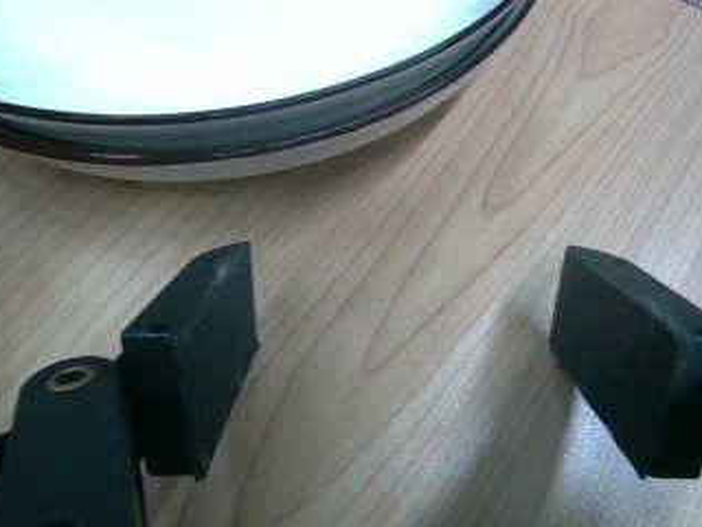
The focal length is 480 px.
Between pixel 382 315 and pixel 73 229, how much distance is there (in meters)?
0.08

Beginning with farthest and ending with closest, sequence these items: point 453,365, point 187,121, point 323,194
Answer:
1. point 323,194
2. point 453,365
3. point 187,121

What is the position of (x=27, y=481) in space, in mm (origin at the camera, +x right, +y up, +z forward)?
(-32, -21, 47)

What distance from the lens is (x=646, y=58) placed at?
0.466ft

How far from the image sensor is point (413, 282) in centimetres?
11.0

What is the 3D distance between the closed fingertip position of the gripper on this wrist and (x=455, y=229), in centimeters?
2.1

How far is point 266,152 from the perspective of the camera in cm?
8.8

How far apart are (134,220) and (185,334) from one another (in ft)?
0.22

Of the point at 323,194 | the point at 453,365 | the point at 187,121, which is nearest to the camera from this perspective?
the point at 187,121

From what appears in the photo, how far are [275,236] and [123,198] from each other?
0.133ft

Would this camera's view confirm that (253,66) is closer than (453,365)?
No

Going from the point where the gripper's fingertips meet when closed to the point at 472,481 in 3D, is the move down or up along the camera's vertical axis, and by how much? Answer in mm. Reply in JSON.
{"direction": "down", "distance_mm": 35}

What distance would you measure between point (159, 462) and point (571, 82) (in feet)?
0.46

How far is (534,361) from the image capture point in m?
0.10

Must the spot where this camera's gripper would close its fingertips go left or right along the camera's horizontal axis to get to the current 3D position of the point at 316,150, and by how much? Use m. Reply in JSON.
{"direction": "left", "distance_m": 0.019}

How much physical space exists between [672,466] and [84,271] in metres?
0.12

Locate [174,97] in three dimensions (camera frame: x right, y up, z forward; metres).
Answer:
(-0.044, 0.041, 0.119)

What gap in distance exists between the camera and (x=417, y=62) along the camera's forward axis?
0.09 m

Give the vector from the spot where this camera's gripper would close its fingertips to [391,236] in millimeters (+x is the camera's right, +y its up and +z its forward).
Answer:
(-2, 14, 3)

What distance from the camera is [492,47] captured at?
0.325ft

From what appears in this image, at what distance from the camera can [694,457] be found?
2.54 inches

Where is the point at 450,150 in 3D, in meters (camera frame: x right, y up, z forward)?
(0.027, 0.030, 0.127)

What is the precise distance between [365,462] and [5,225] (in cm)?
10.4

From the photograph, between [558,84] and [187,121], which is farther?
[558,84]

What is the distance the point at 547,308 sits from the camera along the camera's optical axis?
0.11 metres

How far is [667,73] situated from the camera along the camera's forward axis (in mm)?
139

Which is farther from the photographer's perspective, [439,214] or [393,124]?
[439,214]
